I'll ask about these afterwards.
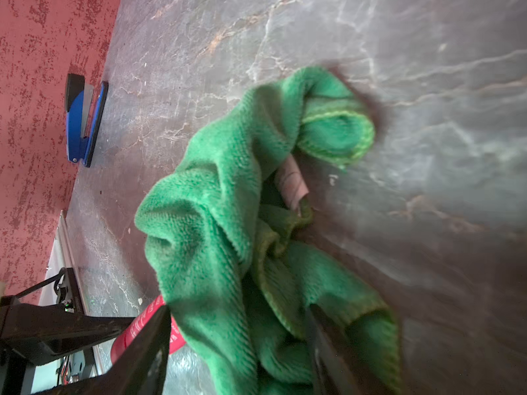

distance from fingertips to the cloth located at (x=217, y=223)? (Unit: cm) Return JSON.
{"estimate_cm": 4.1}
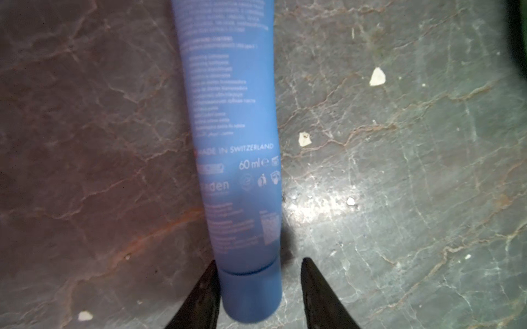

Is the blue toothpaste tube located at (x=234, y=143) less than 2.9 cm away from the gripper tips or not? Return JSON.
{"estimate": false}
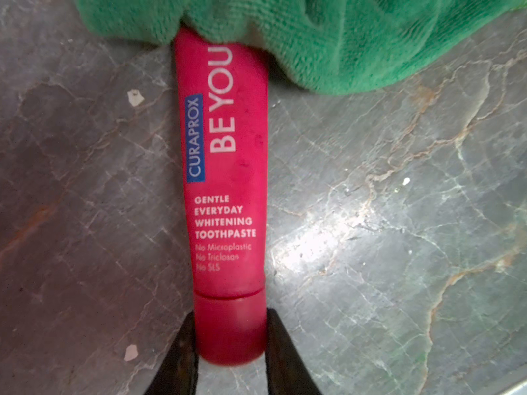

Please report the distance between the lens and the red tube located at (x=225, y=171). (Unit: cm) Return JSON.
{"estimate_cm": 8.1}
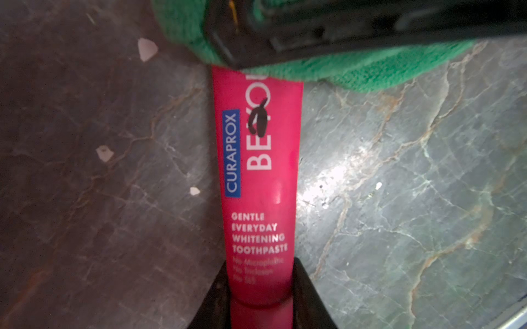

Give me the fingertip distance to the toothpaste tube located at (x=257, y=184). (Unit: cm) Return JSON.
{"estimate_cm": 5.0}
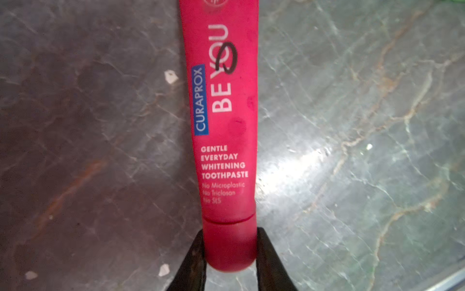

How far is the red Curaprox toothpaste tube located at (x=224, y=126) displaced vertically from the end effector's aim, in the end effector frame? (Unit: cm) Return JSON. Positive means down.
{"down_cm": -6.0}
